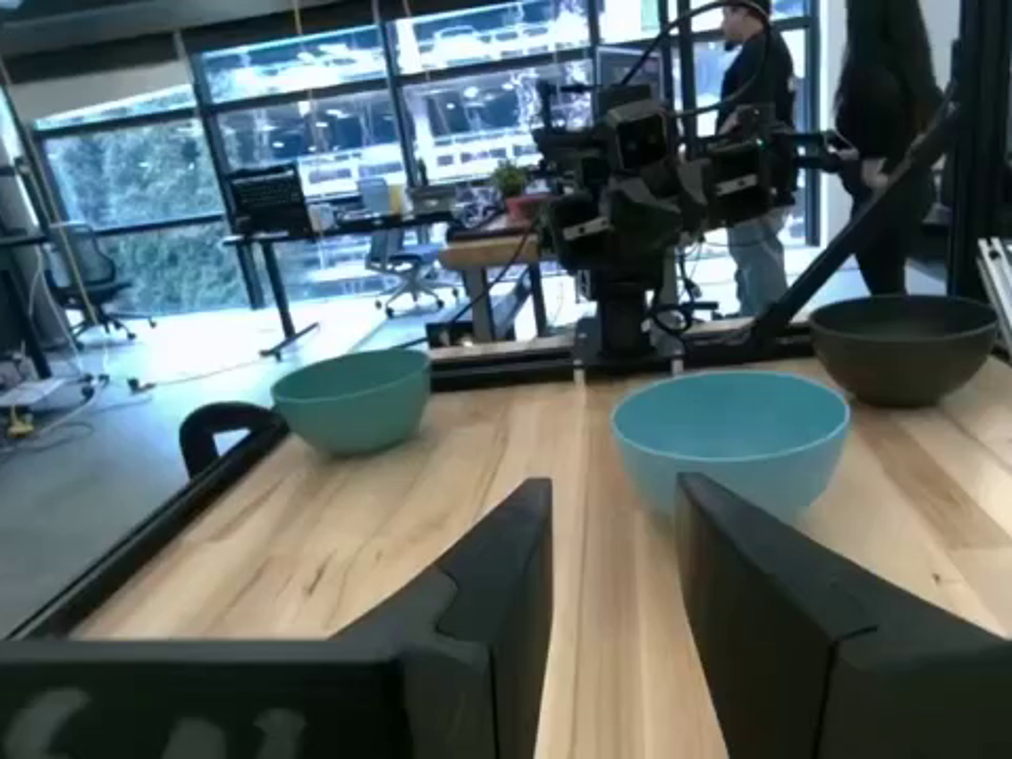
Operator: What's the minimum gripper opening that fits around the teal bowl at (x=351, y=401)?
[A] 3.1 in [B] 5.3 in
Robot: B
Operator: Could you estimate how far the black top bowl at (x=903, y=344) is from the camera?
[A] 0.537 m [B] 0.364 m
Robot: A
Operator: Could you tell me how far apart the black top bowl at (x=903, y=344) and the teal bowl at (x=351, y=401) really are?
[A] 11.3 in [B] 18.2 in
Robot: B
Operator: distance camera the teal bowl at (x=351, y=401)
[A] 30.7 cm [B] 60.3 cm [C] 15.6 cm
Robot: B
